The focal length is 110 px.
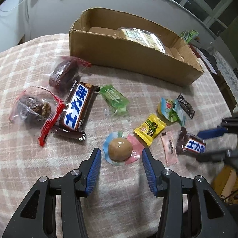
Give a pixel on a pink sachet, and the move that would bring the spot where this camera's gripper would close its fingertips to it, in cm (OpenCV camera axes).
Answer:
(169, 148), offset (7.0, 0.5, 1.9)

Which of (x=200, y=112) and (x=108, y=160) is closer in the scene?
(x=108, y=160)

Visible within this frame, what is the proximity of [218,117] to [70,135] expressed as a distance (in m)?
0.364

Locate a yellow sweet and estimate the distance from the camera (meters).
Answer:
(150,127), 0.143 meters

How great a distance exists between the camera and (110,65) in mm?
170

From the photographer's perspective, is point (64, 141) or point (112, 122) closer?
point (64, 141)

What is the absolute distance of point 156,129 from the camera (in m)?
0.145

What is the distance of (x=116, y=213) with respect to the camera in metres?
0.099

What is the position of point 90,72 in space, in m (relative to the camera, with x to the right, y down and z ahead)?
(-0.045, -0.074, 0.163)

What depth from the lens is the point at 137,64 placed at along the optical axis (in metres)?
0.166

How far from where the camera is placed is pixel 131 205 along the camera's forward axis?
0.107 metres

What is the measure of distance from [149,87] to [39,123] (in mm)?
177

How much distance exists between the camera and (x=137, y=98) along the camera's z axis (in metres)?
0.170

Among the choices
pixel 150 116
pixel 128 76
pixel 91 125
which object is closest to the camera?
pixel 91 125

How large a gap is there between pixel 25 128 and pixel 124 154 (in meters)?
0.129

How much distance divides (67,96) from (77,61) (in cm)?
5.7

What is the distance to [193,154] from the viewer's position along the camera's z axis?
160mm

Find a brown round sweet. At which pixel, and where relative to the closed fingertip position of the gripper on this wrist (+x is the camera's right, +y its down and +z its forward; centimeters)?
(119, 149), offset (-0.3, -0.5, -1.1)

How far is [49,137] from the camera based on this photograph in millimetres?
113

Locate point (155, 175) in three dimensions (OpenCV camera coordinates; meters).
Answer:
(0.027, 0.042, 0.073)

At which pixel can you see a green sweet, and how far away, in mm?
[114, 100], 146 mm

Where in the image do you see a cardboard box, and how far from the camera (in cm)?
[128, 55], 14.7 cm

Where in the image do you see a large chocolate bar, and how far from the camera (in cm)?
(76,108), 11.8 cm
